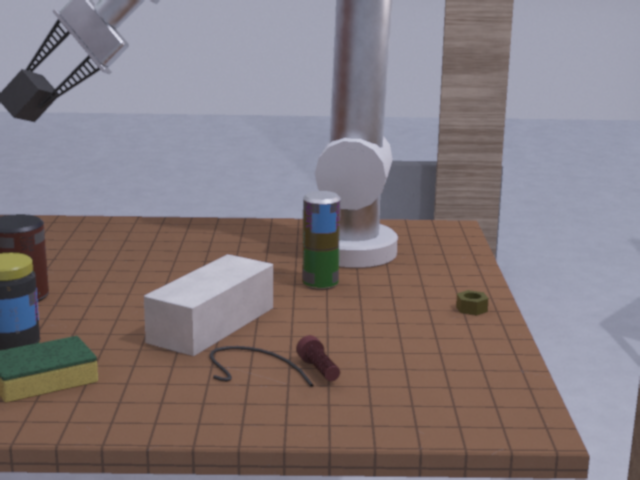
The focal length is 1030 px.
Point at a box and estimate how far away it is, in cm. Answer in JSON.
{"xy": [208, 304], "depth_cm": 126.5}
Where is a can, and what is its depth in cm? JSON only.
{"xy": [321, 240], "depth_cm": 144.4}
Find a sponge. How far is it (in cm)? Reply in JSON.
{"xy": [46, 368], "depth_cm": 114.8}
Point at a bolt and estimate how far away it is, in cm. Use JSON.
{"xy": [316, 357], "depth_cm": 120.7}
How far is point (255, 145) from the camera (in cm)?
513.2
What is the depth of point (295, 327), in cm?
134.4
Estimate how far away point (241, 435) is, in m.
1.076
